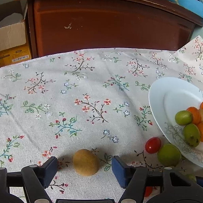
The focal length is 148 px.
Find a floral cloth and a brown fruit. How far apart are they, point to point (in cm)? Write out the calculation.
Floral cloth: pixel (45, 105), depth ~ 21.7 cm
Brown fruit: pixel (86, 162), depth ~ 14.8 cm
Difference across the image ~ 9.0 cm
Depth difference = 21.7 - 14.8 = 6.9 cm
Straight-line distance = sqrt(difference across the image**2 + depth difference**2) = sqrt(9.0**2 + 6.9**2) = 11.3 cm
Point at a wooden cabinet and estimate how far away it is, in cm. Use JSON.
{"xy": [105, 22], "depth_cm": 25.5}
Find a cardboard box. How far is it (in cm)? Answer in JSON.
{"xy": [6, 40], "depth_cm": 31.8}
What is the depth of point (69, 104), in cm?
22.2
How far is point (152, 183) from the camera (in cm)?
9.2
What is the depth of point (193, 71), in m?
0.33
